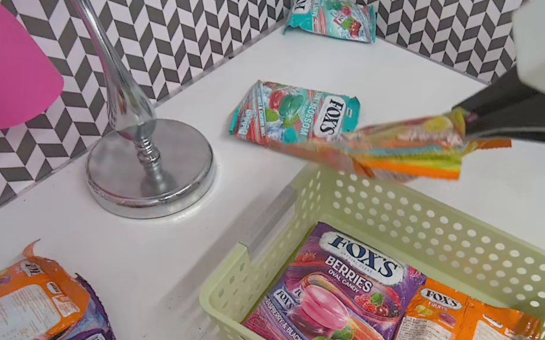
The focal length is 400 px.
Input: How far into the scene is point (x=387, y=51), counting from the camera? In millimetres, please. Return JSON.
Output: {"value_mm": 714}
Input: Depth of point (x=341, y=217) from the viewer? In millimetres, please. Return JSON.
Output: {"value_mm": 450}
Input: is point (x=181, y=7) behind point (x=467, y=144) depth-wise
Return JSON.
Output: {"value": true}
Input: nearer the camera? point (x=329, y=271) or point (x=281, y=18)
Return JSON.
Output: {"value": "point (x=329, y=271)"}
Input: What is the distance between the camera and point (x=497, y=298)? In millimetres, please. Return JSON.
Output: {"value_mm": 373}
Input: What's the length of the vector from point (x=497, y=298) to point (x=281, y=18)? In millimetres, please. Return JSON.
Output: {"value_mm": 606}
